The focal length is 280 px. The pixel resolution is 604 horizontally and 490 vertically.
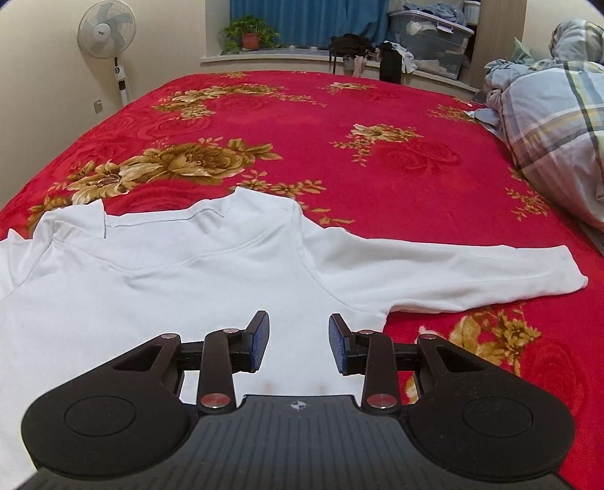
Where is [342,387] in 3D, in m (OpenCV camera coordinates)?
(0.036, 0.110, 0.211)

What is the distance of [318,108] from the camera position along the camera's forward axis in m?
0.776

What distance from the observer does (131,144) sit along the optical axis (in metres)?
0.579

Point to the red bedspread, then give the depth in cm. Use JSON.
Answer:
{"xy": [340, 124], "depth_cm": 67.9}

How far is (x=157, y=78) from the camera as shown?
1.583 metres

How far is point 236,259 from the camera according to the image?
0.295 meters

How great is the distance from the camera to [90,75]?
4.188ft

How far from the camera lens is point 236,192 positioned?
38.9 cm

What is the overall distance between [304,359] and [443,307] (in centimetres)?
16.1

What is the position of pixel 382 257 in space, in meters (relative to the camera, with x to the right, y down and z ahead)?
(0.091, 0.006, 0.300)

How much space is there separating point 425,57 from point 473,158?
1489 mm

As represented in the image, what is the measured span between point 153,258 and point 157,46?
6.564 ft

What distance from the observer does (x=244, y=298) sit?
0.860 ft

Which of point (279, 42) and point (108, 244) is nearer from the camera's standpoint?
point (108, 244)

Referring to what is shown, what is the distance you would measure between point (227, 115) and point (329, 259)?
1.997 feet

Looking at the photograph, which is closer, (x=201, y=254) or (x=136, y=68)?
(x=201, y=254)

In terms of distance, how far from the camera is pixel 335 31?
183.6 centimetres

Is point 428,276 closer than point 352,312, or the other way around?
point 352,312
